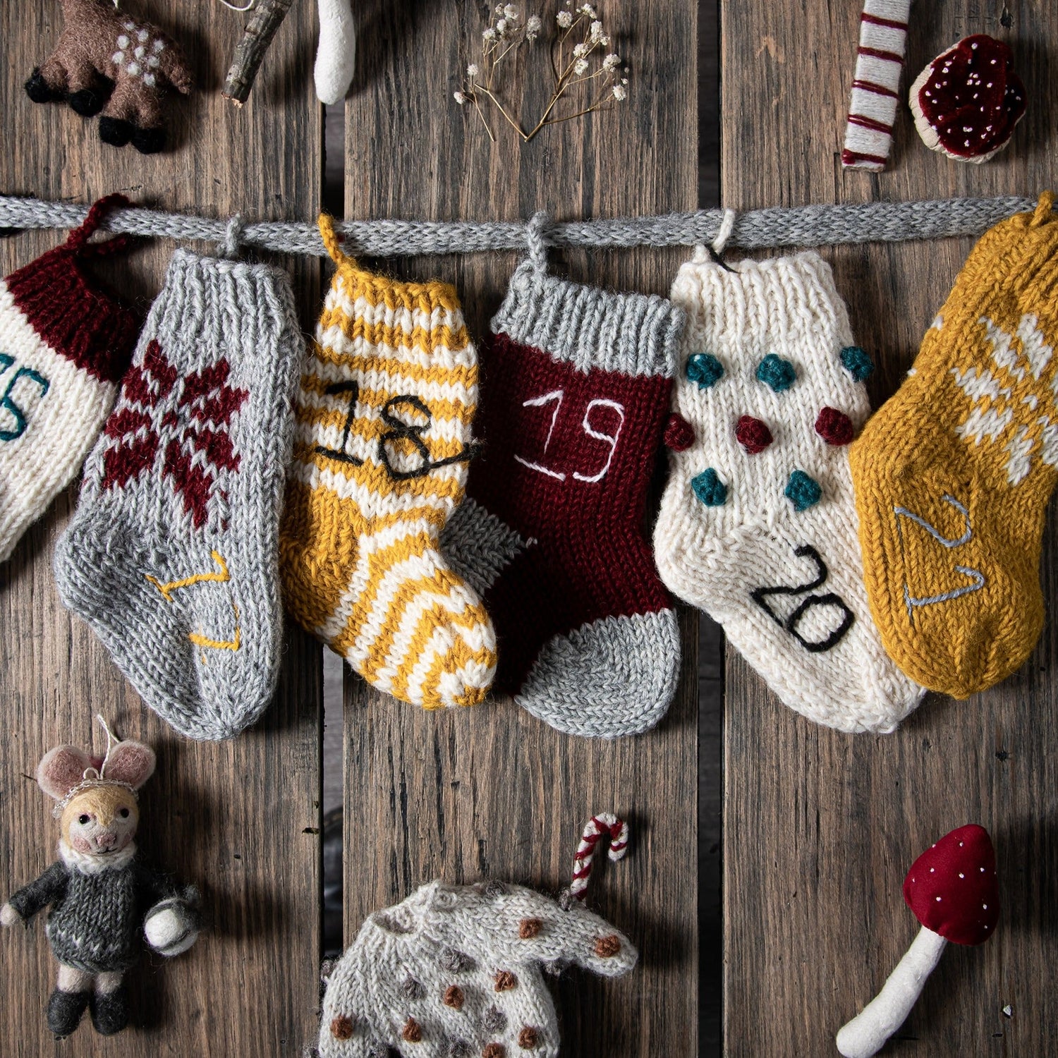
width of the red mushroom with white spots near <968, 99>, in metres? approx. 0.036 metres
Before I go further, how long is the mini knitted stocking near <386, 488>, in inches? approx. 6.1 inches
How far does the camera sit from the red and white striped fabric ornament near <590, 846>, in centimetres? approx. 43.4 centimetres
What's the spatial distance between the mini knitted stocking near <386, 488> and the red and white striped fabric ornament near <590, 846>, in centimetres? approx. 13.6 centimetres
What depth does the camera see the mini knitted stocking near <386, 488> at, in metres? approx. 0.418 metres
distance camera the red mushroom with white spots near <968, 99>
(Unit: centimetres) approx. 42.8 centimetres
